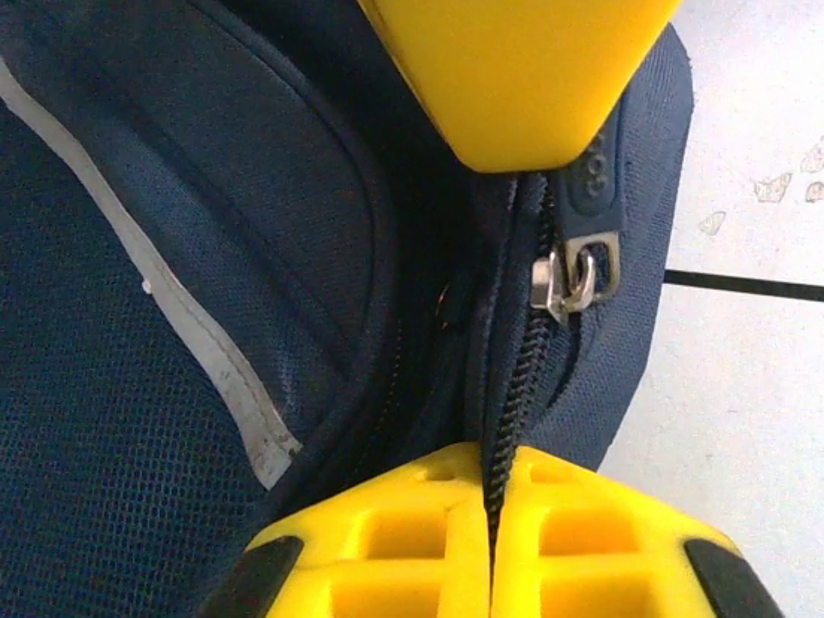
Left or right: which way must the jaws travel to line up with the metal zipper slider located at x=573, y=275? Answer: right
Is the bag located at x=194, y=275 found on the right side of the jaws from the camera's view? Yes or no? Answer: no
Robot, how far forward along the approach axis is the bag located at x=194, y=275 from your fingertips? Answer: 3.8 centimeters
